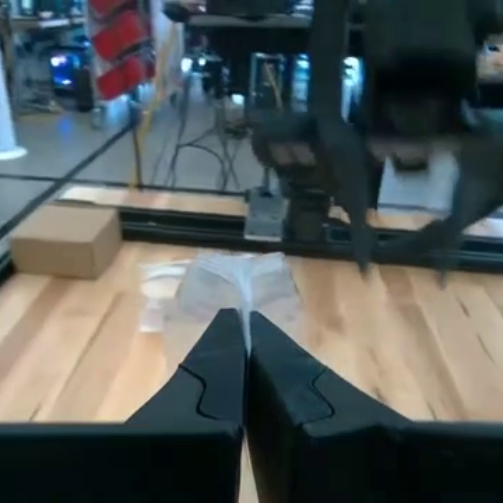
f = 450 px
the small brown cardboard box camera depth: 0.55 m
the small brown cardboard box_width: 0.14 m
